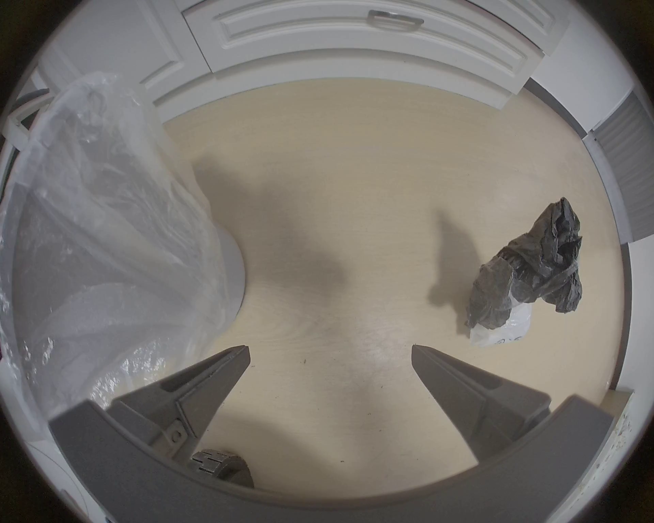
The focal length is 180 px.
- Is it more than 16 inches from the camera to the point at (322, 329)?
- no
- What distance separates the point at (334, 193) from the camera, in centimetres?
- 24.8 centimetres
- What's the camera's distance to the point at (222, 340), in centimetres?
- 21.8 centimetres
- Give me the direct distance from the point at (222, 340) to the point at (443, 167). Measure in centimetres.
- 44.8 centimetres
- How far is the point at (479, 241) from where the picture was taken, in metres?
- 0.225 metres
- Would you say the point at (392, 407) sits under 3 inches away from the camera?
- no
